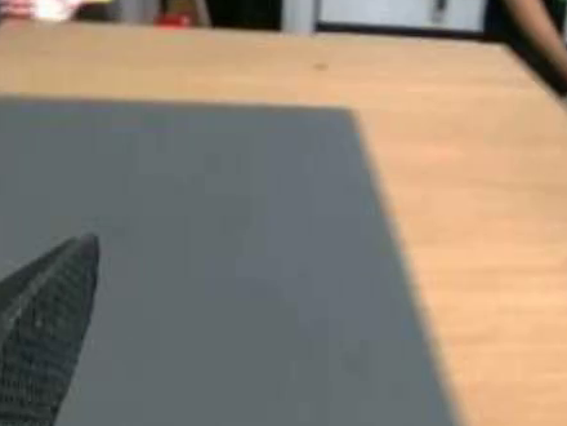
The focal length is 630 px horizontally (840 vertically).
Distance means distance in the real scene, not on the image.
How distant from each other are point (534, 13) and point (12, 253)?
1659 millimetres

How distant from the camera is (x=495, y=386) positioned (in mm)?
323

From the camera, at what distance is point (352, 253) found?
42.1 cm

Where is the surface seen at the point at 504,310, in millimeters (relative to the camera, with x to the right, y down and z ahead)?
(136, 45, 377)

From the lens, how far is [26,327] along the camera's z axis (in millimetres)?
87

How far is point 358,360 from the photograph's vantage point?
1.105ft

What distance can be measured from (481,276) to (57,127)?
0.372m

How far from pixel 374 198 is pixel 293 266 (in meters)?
0.107

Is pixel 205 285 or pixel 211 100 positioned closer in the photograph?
pixel 205 285

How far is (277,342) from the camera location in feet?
1.136

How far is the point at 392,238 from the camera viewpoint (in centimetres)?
43.8

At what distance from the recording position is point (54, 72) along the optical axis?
0.671m

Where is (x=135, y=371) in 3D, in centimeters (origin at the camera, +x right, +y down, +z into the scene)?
(-7.6, 6.2, 32.4)

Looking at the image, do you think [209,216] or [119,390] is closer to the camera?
[119,390]

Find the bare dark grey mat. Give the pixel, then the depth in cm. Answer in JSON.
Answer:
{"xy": [168, 279], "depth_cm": 38.9}

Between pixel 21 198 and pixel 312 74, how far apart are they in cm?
36.0

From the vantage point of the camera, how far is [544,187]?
51.2cm
